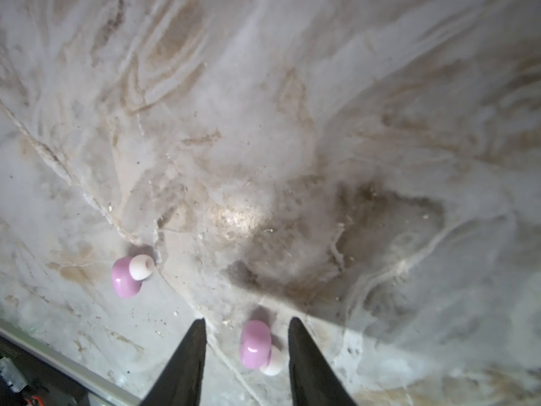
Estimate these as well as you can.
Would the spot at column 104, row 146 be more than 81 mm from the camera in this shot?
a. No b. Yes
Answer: b
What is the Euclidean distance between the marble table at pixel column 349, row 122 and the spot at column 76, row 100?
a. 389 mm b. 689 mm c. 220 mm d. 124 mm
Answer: d
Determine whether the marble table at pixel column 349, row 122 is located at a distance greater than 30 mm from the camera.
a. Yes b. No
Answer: a
